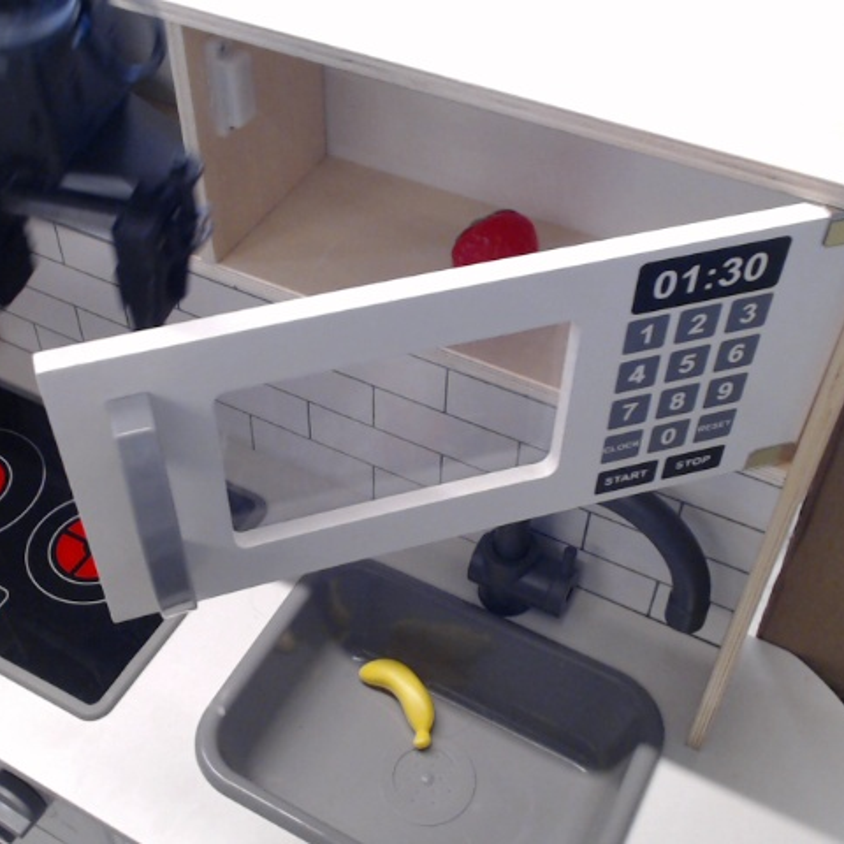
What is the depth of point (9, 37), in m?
0.28
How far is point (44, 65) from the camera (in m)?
0.29
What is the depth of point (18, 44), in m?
0.28
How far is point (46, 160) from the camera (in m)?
0.32
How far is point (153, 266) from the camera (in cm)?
32.9
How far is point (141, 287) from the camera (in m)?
0.34
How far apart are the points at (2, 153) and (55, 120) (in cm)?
2.5
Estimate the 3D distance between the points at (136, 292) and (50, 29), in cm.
8.5
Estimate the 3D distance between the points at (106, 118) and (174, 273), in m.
0.06
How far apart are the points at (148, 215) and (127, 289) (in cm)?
2.8
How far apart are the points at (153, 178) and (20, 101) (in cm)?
4.2
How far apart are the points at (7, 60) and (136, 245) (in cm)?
6.2
